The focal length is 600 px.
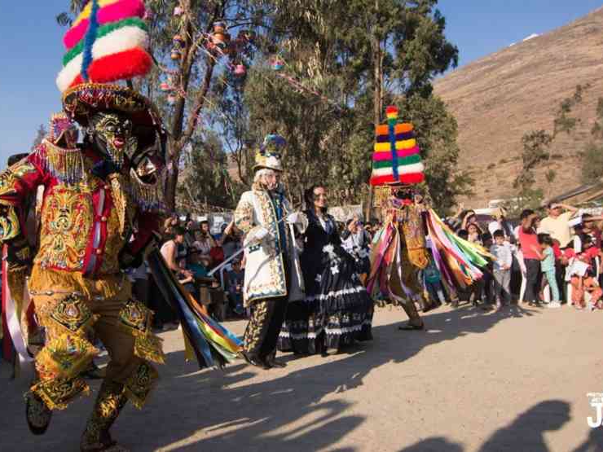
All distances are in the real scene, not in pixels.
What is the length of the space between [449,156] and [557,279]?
17.2 meters

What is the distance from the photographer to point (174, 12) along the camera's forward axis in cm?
1331

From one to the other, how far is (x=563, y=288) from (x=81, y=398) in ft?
30.9

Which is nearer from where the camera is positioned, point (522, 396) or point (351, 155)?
point (522, 396)

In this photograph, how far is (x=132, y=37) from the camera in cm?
383

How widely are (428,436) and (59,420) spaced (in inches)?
112

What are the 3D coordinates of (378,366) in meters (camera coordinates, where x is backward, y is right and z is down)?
(-6.13, 0.79, 1.44)

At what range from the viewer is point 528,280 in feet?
36.9

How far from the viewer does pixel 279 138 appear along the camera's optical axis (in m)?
6.50

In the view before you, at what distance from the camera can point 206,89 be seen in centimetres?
1487

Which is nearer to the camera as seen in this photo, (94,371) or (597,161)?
(94,371)

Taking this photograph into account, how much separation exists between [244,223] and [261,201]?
330 millimetres

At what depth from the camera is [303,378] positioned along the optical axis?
19.0ft

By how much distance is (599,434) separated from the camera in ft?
12.9

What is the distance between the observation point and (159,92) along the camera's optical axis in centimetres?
1799

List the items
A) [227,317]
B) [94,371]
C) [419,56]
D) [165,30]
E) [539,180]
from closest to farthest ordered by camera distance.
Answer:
[94,371]
[227,317]
[165,30]
[419,56]
[539,180]

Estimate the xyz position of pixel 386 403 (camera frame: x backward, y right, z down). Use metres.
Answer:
(-4.77, 0.68, 1.41)

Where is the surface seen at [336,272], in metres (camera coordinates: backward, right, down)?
(-6.85, 0.40, 0.53)

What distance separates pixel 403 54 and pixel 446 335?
20.2 meters

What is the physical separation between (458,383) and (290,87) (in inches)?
667

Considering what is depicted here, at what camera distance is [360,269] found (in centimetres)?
834

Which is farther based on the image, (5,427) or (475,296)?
(475,296)

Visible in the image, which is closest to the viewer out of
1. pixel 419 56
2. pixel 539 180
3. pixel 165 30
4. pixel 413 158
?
pixel 413 158
